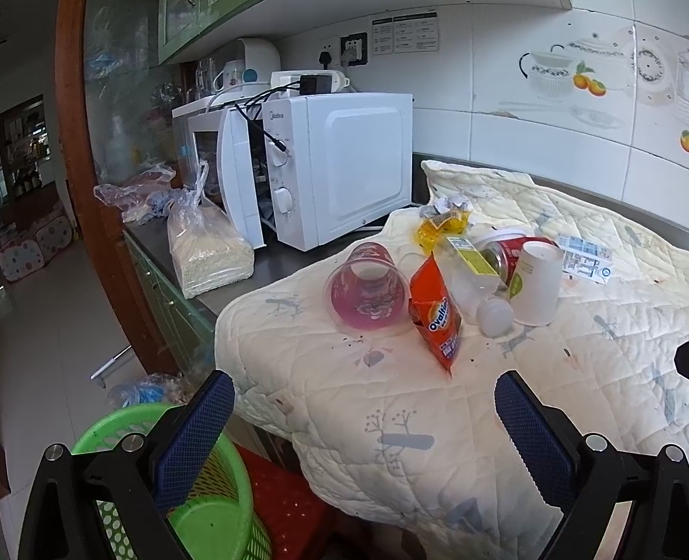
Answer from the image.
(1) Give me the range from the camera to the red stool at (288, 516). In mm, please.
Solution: 430mm.
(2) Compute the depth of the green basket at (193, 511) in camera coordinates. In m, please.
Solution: 0.379m.
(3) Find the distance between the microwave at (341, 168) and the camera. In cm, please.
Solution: 49.4cm.
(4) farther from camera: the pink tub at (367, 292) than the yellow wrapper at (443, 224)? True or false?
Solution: False.
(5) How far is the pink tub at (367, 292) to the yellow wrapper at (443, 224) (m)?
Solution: 0.196m.
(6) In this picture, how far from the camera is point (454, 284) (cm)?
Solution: 41.7cm.
